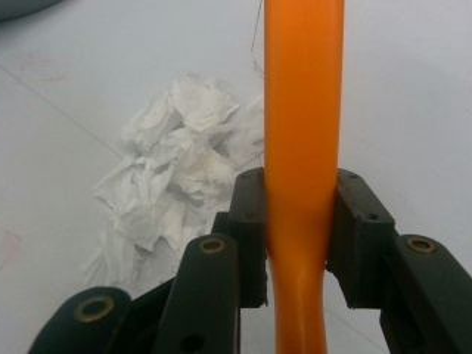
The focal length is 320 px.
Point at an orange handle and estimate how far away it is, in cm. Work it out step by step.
Location: (303, 148)
Opposite edges: (264, 176), (337, 176)
Span in the image = 337 - 264 = 73 px
Physical span ~ 2.1 cm
Depth = focal length * physical span / span in the image = 320 * 2.1 / 73 = 9.2 cm
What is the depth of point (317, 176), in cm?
9.0
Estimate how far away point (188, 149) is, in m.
0.235
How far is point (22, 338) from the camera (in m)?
0.194
